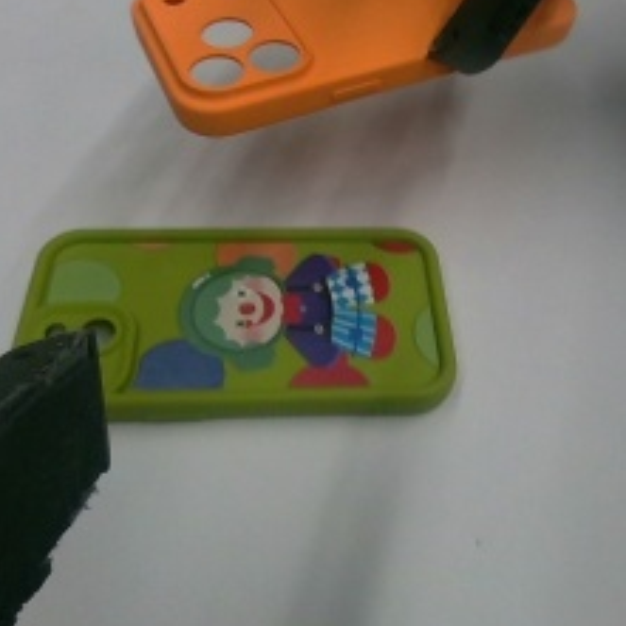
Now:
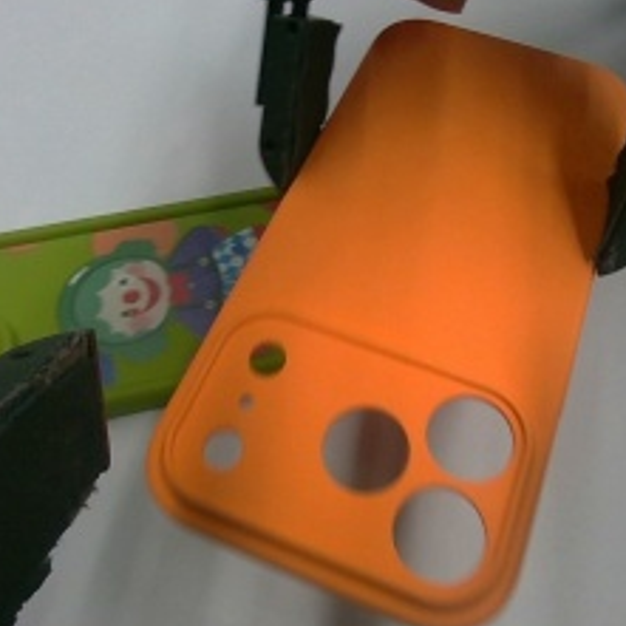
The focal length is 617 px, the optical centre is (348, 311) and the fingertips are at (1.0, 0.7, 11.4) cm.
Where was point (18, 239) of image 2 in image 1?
[151, 237]
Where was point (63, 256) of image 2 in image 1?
[189, 260]
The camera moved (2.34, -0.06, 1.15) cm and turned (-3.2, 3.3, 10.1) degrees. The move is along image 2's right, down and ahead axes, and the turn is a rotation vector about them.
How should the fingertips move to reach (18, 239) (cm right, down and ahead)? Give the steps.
In image 1: (151, 237)
Lens distortion: small
With the camera's turn undone = (151, 237) rotated by (3.2, -3.3, -10.1) degrees = (96, 240)
Parallax in x = 96 − 18 = 78 px
Pixels from centre = 96 − 348 = -252 px
Depth = (focal length × move right − pixels from centre × move ahead) ÷ parallax = (617 × 2.34 − (-252) × 1.15) ÷ 78 = (1443.78 − (-289.8)) ÷ 78 = 1733.58 ÷ 78 = 22.2 cm
Right of the camera = (x − centre x) × depth ÷ focal length = (18 − 348) × 22.2 ÷ 617 = -11.9 cm
Down from the camera = (y − centre y) × depth ÷ focal length = (239 − 311) × 22.2 ÷ 617 = -2.6 cm
Offset = (right, down, depth) − fingertips = (-11.9, -2.6, 22.2) − (1.0, 0.7, 11.4) = (-12.9, -3.3, 10.8) cm
Between the fingers? no
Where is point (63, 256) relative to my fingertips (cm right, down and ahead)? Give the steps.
In image 1: (189, 260)
Lens distortion: small
With the camera's turn undone = (189, 260) rotated by (3.2, -3.3, -10.1) degrees = (140, 257)
Parallax in x = 140 − 63 = 77 px
Pixels from centre = 140 − 348 = -208 px
Depth = (focal length × move right − pixels from centre × move ahead) ÷ parallax = (617 × 2.34 − (-208) × 1.15) ÷ 77 = (1443.78 − (-239.2)) ÷ 77 = 1682.98 ÷ 77 = 21.9 cm
Right of the camera = (x − centre x) × depth ÷ focal length = (63 − 348) × 21.9 ÷ 617 = -10.1 cm
Down from the camera = (y − centre y) × depth ÷ focal length = (256 − 311) × 21.9 ÷ 617 = -2.0 cm
Offset = (right, down, depth) − fingertips = (-10.1, -2.0, 21.9) − (1.0, 0.7, 11.4) = (-11.1, -2.7, 10.5) cm
Between the fingers? no
